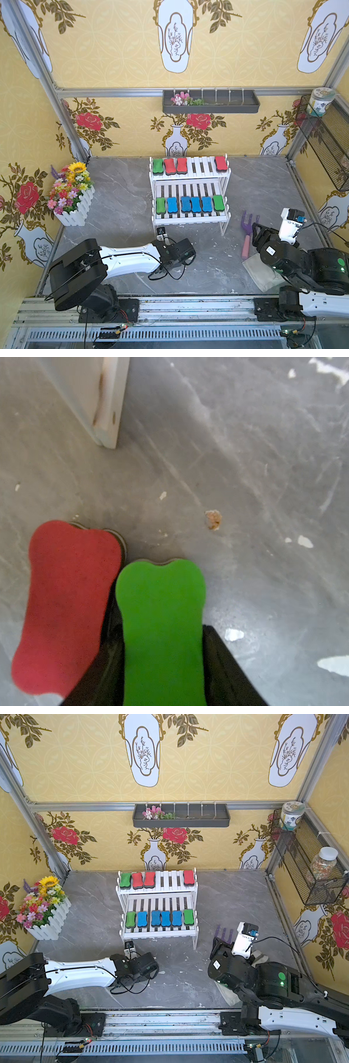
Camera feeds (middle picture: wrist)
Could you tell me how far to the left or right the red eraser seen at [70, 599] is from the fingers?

Should be 40 millimetres to the left.

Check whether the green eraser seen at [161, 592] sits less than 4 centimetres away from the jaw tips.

Yes.

